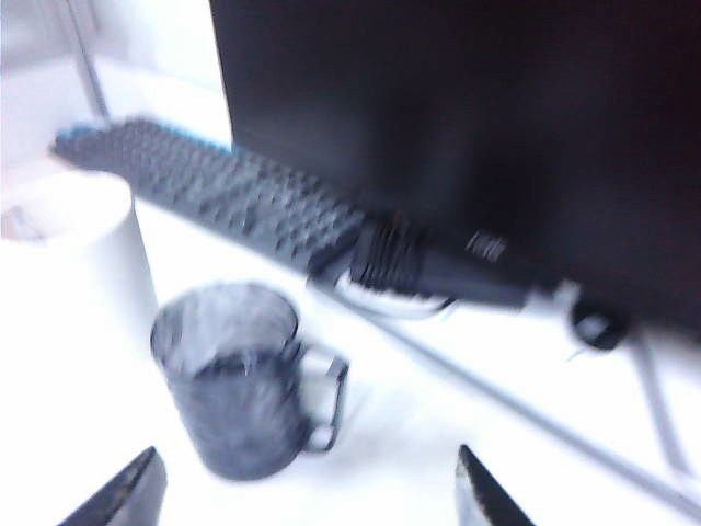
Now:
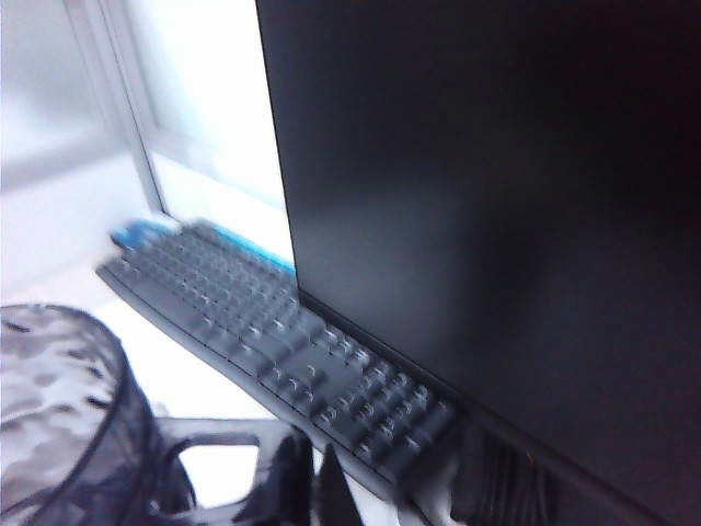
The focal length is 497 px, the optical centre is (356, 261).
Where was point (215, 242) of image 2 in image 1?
[155, 131]
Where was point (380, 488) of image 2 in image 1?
[295, 270]
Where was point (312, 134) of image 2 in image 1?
out of view
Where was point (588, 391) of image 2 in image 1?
[420, 138]
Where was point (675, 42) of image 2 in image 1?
out of view
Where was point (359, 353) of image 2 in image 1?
[282, 197]
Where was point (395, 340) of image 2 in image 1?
[304, 153]
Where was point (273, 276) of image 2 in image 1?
[210, 152]
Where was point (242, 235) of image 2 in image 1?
[181, 125]
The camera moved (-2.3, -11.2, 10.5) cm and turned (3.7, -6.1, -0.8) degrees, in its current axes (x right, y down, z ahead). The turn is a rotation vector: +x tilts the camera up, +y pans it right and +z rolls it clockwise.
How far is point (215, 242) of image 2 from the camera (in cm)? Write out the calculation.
In image 1: (155, 131)
Lens distortion: small
With the camera's turn undone = (155, 131) rotated by (-3.7, 6.1, 0.8) degrees = (218, 166)
Disparity in y = 166 − 242 = -76 px
Pixels from centre = 166 − 261 = -95 px
Depth = (focal length × move down − pixels from centre × move ahead) ÷ disparity = (497 × (-11.2) − (-95) × 10.5) ÷ (-76) = (-5566.4 − (-997.5)) ÷ (-76) = -4568.9 ÷ (-76) = 60.1 cm
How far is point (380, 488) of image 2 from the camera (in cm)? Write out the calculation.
In image 1: (295, 270)
Lens distortion: small
With the camera's turn undone = (295, 270) rotated by (-3.7, 6.1, 0.8) degrees = (348, 302)
Disparity in y = 302 − 488 = -186 px
Pixels from centre = 302 − 261 = 41 px
Depth = (focal length × move down − pixels from centre × move ahead) ÷ disparity = (497 × (-11.2) − 41 × 10.5) ÷ (-186) = (-5566.4 − 430.5) ÷ (-186) = -5996.9 ÷ (-186) = 32.2 cm
